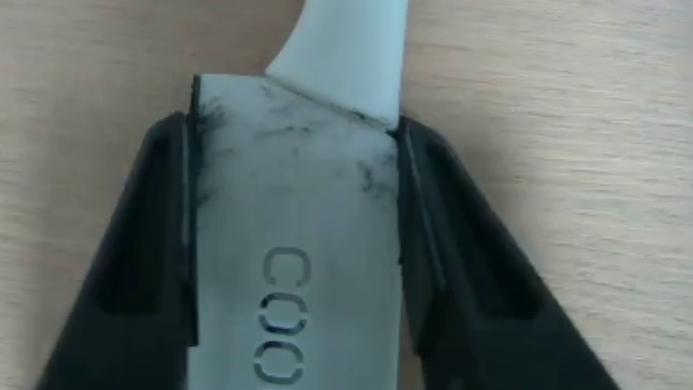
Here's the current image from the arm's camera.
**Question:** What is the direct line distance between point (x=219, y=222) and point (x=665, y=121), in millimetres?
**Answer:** Close to 119 millimetres.

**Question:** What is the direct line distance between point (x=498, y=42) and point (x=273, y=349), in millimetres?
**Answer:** Close to 101 millimetres.

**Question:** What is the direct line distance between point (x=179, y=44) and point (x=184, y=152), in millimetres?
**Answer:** Close to 51 millimetres.

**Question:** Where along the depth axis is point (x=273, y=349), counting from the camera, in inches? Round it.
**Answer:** The camera is 5 inches from point (x=273, y=349).

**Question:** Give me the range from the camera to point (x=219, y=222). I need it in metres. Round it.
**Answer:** Roughly 0.12 metres.

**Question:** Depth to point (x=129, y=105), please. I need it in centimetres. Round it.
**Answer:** That's 14 centimetres.

